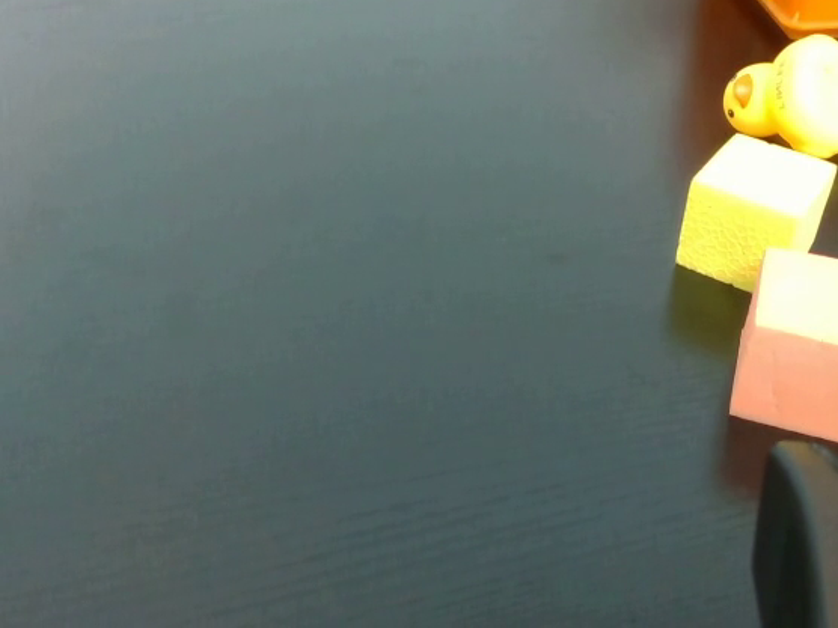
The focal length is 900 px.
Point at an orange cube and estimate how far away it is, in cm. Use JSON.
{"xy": [819, 341], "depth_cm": 22.4}
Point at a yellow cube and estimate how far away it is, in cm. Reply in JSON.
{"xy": [758, 195], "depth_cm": 26.9}
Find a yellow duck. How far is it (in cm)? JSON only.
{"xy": [808, 97], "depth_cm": 32.0}
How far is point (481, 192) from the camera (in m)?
0.329
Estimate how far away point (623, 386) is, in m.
0.256
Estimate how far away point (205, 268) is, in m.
0.298
